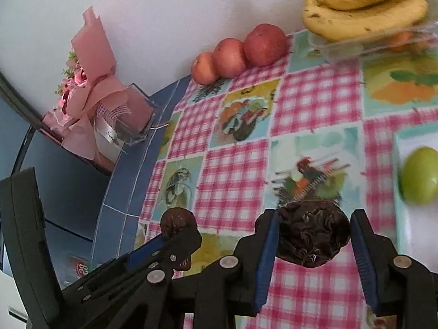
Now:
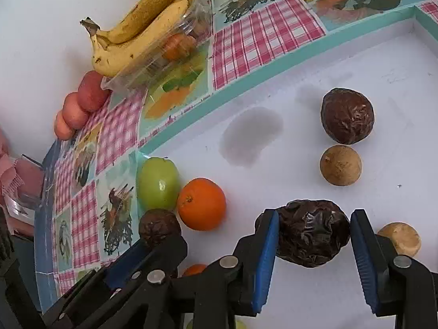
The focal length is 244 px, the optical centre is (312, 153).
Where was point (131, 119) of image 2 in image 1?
[344, 92]
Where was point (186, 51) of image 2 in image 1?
[420, 50]
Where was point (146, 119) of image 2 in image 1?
[375, 100]
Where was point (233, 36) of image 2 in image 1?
out of view
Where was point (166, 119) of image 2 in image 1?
[410, 110]
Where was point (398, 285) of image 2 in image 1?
on the gripper
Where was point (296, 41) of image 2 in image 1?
out of view
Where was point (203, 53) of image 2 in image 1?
out of view
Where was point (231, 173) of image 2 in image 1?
out of view
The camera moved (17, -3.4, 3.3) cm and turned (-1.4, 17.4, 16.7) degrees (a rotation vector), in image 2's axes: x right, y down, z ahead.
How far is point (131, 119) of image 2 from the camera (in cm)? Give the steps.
In image 1: (344, 92)
Lens distortion: too large to triangulate
Depth by eye ≈ 26.2 cm
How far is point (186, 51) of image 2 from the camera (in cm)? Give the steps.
In image 1: (420, 50)
Lens distortion: too large to triangulate
Depth by eye ≈ 26.5 cm
